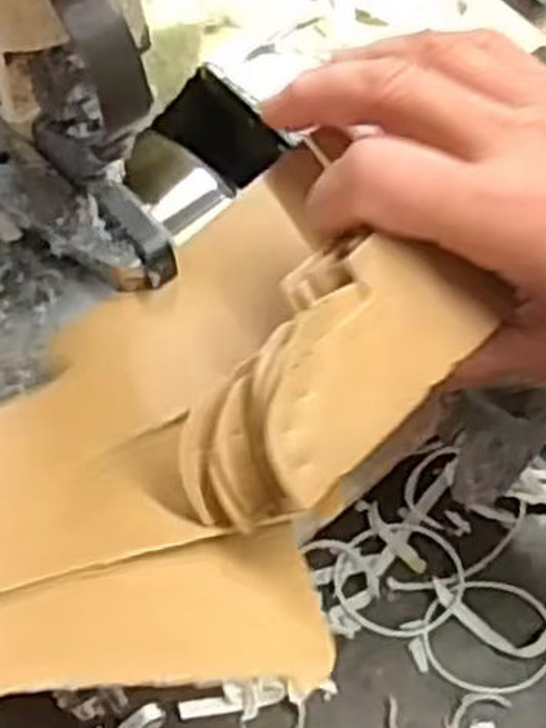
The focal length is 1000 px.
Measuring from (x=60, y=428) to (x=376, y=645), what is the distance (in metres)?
0.174

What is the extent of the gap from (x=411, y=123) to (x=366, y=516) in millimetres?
191

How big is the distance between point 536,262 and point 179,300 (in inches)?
4.02

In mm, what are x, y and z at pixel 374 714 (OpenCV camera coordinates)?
(37, 128, 369)

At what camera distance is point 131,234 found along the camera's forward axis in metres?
0.273

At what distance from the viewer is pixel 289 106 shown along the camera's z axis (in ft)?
0.912

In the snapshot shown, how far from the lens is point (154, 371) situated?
10.82 inches

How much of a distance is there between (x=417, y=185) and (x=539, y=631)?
21.5 centimetres

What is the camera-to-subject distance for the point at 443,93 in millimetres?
251

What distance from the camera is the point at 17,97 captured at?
23.5 centimetres

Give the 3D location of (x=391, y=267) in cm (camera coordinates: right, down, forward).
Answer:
(3.0, -2.4, 24.6)

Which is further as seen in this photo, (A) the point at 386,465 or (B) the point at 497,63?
(A) the point at 386,465

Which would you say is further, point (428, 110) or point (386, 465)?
point (386, 465)

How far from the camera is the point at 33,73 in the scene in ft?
0.768

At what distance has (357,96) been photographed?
258 millimetres

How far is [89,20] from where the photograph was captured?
20.4cm

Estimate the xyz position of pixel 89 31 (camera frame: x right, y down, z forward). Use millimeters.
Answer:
(-38, -69, 206)

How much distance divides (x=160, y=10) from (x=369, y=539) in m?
0.215

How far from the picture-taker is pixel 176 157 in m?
0.308

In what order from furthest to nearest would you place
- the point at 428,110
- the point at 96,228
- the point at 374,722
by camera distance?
1. the point at 374,722
2. the point at 96,228
3. the point at 428,110

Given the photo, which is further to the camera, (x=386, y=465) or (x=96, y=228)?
(x=386, y=465)

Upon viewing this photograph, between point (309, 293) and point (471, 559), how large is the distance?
0.184m

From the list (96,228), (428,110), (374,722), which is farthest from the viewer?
(374,722)
